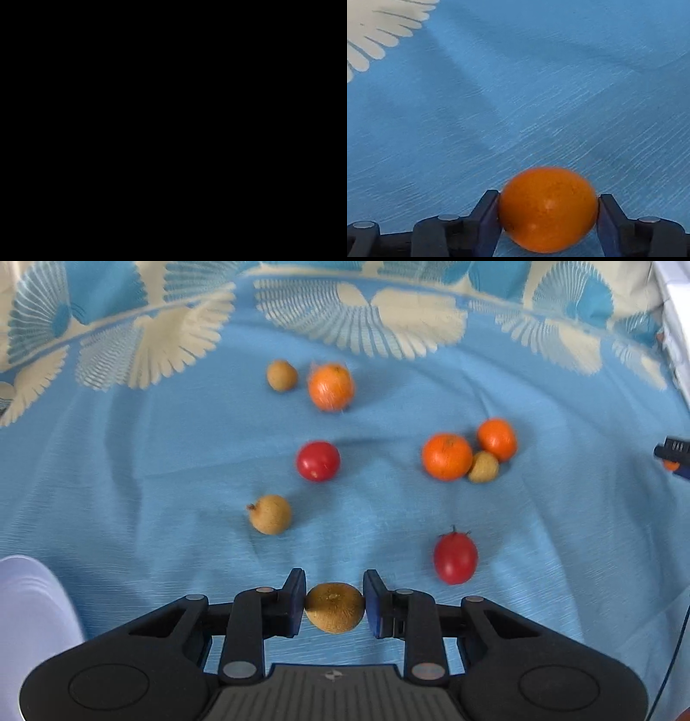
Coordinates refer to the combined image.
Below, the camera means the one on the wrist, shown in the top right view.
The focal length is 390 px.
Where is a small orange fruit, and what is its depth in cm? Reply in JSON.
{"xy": [548, 209], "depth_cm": 12.3}
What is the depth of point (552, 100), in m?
0.224
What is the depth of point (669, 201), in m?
0.174
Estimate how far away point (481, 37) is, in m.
0.269
